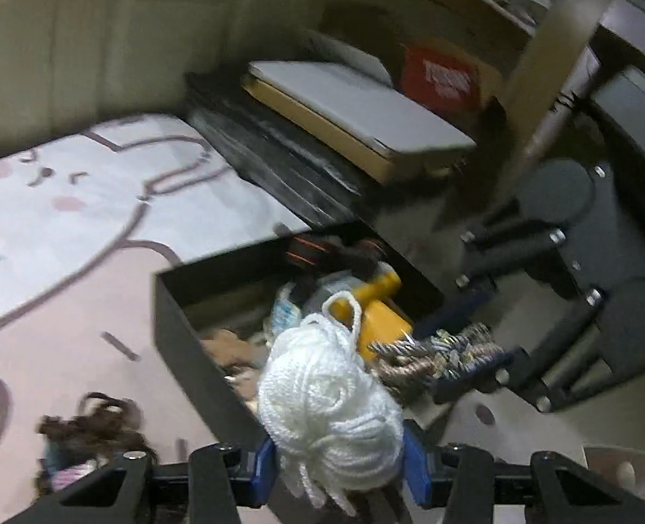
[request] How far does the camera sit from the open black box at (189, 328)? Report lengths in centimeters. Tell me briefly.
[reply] Around 22.0 centimetres.
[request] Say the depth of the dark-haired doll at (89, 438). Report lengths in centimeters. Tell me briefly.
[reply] I'd say 17.2 centimetres.
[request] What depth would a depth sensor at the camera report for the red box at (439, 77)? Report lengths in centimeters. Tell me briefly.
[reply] It's about 65.4 centimetres away.
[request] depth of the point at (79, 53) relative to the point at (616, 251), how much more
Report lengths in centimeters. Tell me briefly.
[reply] By about 24.2 centimetres.
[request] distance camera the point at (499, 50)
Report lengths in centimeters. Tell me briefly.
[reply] It's about 114.7 centimetres away.
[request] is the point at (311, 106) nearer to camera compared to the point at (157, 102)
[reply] yes
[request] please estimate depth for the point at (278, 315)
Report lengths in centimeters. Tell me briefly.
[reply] It's about 29.9 centimetres away.
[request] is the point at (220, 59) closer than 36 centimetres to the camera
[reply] no
